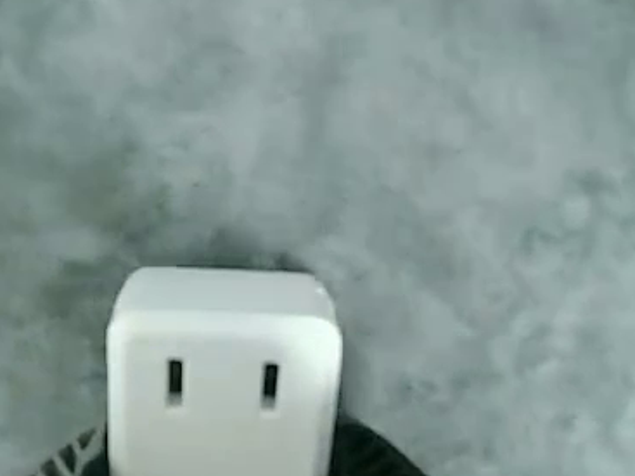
In camera coordinates, the point at [462, 28] has a depth of 0.11 m.
The distance from the camera to the point at [628, 151] is 0.12 m.
The depth of the point at [172, 466] is 0.10 m.
